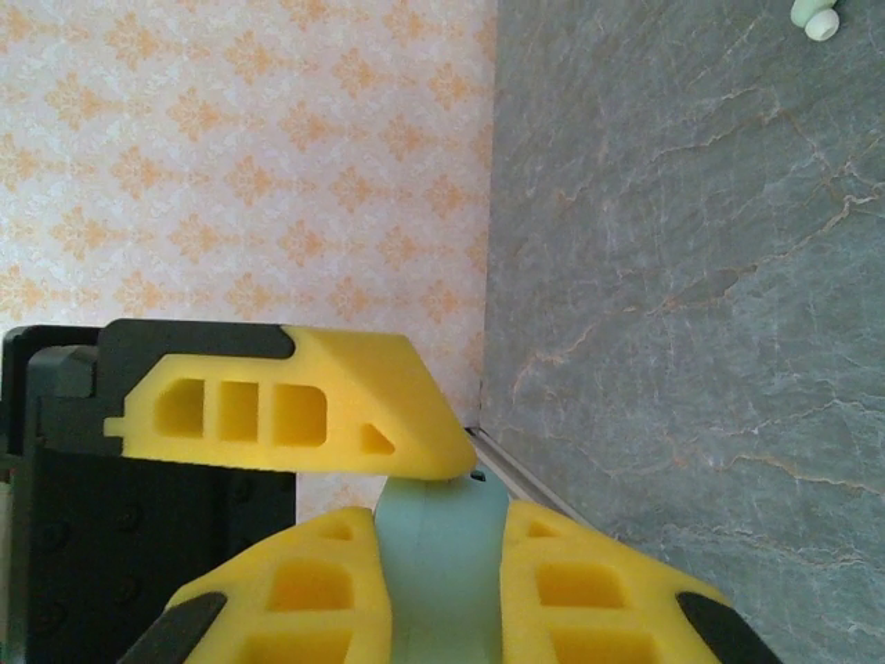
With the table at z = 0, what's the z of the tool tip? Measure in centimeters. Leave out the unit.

21.5

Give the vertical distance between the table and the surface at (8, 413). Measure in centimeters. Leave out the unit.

29.7

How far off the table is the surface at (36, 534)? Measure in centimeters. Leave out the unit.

28.9

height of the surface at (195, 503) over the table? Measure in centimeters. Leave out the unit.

26.3

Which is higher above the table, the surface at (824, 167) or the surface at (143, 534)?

surface at (143, 534)

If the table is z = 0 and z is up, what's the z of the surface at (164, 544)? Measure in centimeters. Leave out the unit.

26.9

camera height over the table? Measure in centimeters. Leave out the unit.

24.2

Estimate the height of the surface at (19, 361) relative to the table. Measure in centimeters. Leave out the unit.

29.6

